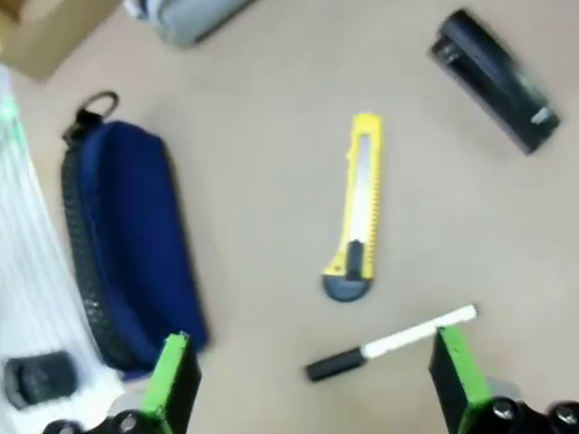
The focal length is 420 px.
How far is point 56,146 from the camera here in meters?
0.429

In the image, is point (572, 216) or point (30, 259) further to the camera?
point (30, 259)

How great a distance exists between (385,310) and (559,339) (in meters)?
0.142

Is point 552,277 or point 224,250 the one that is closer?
point 552,277

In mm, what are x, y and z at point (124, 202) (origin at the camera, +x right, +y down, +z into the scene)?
(-131, -12, 321)

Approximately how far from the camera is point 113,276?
0.948ft

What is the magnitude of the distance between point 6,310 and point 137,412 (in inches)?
27.07

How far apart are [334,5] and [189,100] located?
16.1cm

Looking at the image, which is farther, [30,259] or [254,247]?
[30,259]

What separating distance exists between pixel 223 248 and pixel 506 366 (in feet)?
0.812

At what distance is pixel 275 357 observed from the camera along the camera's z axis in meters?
0.329

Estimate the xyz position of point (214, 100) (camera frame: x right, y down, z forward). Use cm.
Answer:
(-6.9, -10.7, 37.5)

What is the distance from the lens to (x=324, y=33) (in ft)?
1.162

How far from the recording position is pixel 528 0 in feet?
1.002

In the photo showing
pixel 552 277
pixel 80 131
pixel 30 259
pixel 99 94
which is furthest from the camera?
pixel 30 259

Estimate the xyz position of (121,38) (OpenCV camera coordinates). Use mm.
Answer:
(-188, -202, 423)

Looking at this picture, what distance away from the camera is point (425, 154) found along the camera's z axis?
0.317 meters

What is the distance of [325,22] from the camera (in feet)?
1.165

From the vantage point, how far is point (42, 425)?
555 millimetres

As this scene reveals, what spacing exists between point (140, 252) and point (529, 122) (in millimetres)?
307

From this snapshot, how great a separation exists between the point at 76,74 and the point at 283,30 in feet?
0.835

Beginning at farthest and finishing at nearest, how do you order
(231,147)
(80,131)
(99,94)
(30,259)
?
1. (30,259)
2. (99,94)
3. (231,147)
4. (80,131)

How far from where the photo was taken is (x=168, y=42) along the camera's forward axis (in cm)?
40.1
